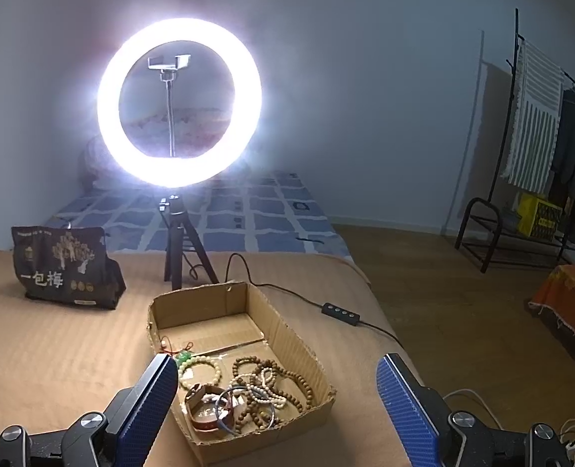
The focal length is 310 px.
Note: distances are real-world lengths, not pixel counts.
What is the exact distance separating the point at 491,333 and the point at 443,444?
4.319ft

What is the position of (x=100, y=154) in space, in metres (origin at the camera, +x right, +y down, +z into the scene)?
(-0.752, -0.346, 1.062)

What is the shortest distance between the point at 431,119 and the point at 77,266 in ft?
6.43

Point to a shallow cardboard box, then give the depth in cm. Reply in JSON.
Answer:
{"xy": [284, 338], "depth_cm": 40.4}

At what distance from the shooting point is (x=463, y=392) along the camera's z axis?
29.11 inches

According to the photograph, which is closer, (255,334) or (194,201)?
(255,334)

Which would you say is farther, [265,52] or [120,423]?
[265,52]

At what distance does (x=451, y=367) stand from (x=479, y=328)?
33.1 cm

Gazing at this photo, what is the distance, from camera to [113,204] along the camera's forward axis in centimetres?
98.0

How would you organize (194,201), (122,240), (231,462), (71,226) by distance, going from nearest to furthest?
(231,462) < (122,240) < (71,226) < (194,201)

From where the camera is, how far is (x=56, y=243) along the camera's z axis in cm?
42.7

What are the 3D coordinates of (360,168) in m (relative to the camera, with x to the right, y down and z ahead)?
(0.441, -0.402, 1.807)

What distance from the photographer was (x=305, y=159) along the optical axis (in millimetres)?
1744

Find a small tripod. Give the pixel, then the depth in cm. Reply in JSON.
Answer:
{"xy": [177, 246], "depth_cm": 47.7}

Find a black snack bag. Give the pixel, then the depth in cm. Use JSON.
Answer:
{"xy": [66, 268], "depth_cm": 44.1}

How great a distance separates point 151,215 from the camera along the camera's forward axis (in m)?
0.91

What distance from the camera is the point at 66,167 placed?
0.97 meters

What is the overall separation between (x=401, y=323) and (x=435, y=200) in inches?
47.36

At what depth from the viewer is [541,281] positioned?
1.57 m

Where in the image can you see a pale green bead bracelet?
(199, 373)

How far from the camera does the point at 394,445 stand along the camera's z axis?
0.961ft
